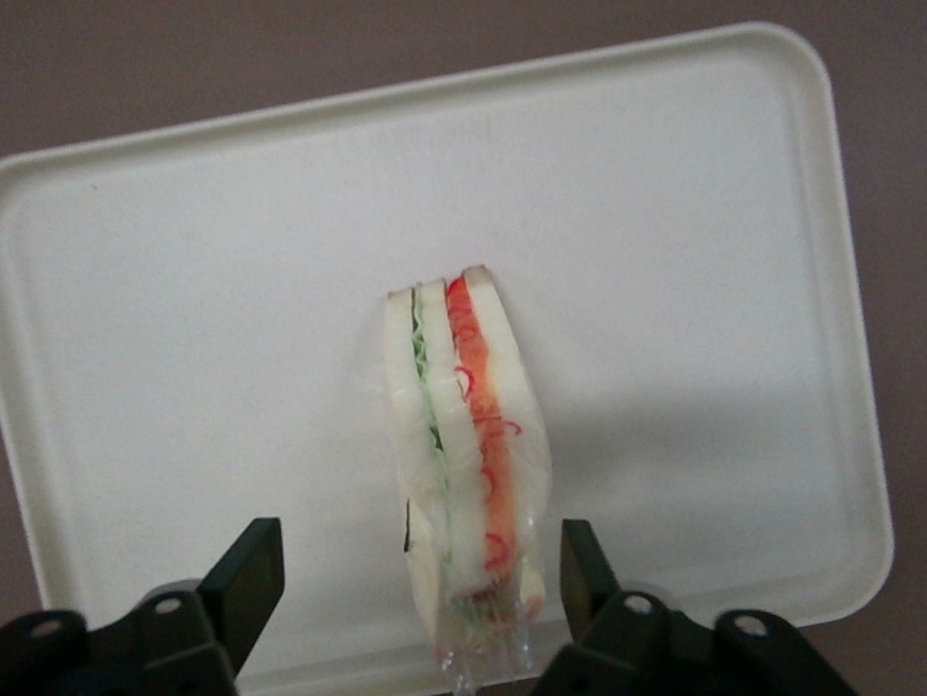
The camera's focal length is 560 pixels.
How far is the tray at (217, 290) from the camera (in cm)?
25.2
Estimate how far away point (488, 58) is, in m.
0.25
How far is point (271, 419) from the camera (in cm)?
25.5
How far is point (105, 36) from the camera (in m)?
0.25
